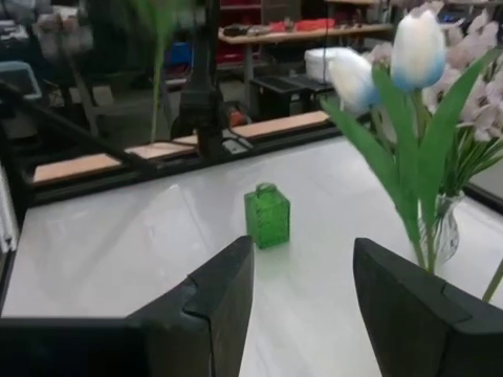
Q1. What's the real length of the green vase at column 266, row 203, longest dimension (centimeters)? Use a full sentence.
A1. The actual length of the green vase at column 266, row 203 is close to 9 cm.

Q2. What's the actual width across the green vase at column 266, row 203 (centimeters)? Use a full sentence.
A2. The true width of the green vase at column 266, row 203 is 7 cm.

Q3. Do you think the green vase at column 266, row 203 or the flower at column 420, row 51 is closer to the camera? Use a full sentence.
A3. From the camera's viewpoint, the closer of the green vase at column 266, row 203 and the flower at column 420, row 51 is the flower.

